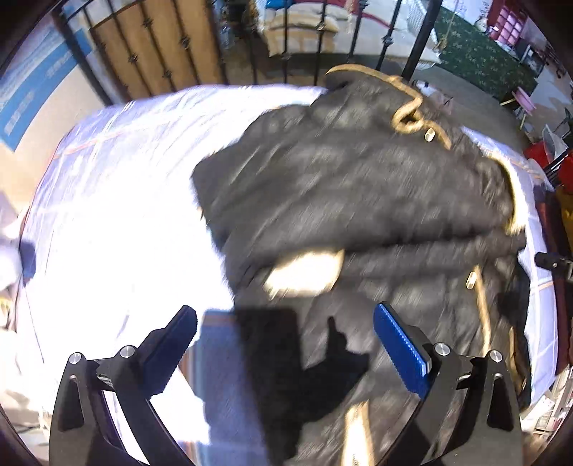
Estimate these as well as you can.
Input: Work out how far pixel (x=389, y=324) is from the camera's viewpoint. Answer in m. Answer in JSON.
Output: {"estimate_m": 0.087}
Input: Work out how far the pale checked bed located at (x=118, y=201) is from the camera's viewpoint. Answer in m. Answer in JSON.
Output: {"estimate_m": 0.224}
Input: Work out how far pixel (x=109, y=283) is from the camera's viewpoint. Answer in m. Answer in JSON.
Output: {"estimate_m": 0.186}
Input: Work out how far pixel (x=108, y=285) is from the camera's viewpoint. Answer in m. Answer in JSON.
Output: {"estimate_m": 0.185}
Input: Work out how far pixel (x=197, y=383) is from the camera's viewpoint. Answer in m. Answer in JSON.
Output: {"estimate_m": 0.154}
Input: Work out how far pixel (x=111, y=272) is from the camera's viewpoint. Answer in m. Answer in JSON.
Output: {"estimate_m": 0.190}
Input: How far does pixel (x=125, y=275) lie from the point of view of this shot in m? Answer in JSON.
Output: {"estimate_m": 0.190}
